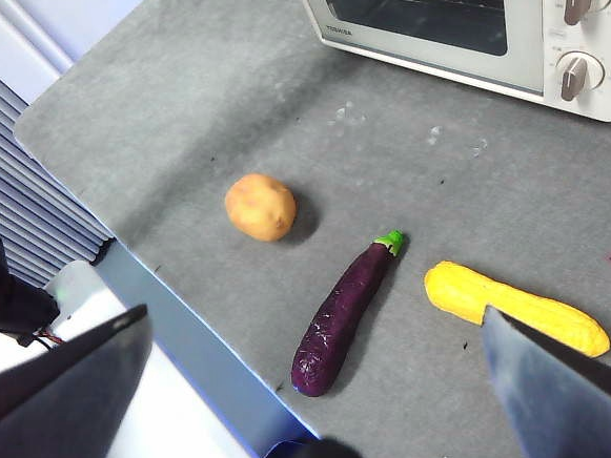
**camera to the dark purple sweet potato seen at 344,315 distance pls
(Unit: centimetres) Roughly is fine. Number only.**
39

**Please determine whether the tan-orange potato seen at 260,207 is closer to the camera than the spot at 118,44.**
yep

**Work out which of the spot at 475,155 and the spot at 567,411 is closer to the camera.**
spot at 567,411

